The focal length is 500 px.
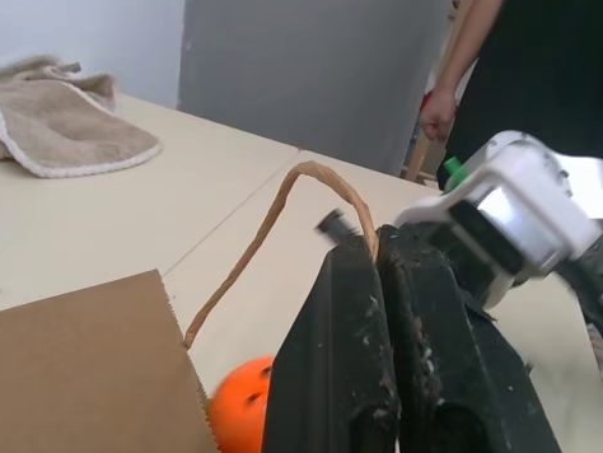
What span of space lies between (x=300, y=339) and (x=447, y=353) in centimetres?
1.9

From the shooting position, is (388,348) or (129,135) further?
(129,135)

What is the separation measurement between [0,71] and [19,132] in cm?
17.0

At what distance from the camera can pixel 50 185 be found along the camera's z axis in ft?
1.744

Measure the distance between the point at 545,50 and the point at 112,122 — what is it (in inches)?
28.36

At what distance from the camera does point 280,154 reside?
0.713 meters

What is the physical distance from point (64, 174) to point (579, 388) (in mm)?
533

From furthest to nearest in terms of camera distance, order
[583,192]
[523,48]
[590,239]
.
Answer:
[523,48], [583,192], [590,239]

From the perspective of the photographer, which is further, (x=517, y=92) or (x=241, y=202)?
(x=517, y=92)

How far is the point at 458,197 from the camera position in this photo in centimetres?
17.6

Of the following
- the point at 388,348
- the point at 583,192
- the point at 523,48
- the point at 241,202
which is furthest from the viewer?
the point at 523,48

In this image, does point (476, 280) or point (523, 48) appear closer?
point (476, 280)

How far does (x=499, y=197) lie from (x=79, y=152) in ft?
1.721

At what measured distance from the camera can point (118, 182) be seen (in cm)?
56.2

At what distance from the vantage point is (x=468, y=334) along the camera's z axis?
2.49 inches

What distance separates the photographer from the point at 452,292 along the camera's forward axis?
7.0 centimetres

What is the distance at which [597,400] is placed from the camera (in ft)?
1.280

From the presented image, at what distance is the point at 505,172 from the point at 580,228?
0.031 m

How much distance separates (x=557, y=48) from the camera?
2.765 ft

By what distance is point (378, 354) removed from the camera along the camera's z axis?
0.060 m

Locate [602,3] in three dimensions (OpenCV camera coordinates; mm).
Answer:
(514, -383, 809)

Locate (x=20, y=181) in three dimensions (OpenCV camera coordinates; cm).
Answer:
(-28.3, -4.6, 52.8)

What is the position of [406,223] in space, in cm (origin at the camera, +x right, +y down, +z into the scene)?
(4.7, -0.2, 22.2)
